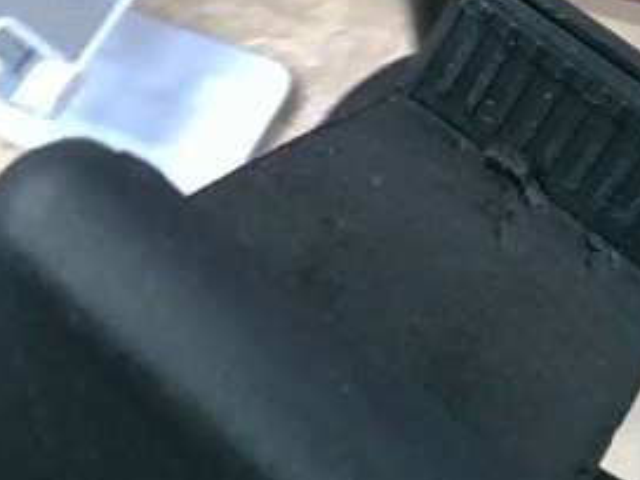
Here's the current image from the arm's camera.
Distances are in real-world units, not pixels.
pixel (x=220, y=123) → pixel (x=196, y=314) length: 292 millimetres
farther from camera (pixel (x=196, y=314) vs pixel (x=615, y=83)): pixel (x=615, y=83)
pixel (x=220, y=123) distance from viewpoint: 353 millimetres
